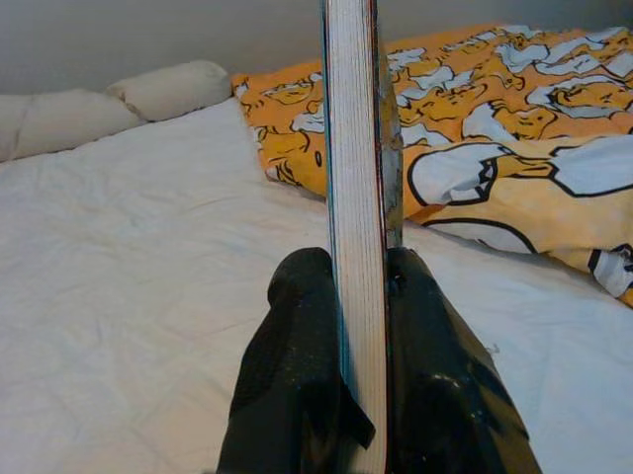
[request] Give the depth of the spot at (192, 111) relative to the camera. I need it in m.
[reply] 1.033m
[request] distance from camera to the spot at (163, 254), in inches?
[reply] 20.6in
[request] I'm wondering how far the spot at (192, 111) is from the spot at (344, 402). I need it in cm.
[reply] 107.9cm
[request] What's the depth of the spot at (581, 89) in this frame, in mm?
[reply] 688mm
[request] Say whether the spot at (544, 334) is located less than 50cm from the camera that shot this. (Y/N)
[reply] Y
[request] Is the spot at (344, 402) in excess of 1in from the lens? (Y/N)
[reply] Y
